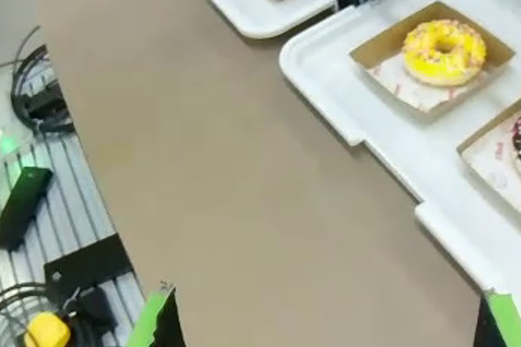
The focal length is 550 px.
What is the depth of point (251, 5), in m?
0.749
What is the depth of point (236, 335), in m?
0.475
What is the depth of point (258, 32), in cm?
67.7
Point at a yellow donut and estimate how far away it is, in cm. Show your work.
Location: (443, 51)
Endpoints: (404, 53), (485, 53)
Apparent size = 485 - 404 = 81 px
Physical size ≈ 9.2 cm
Depth = focal length * physical size / apparent size = 550 * 9.2 / 81 = 62.5 cm
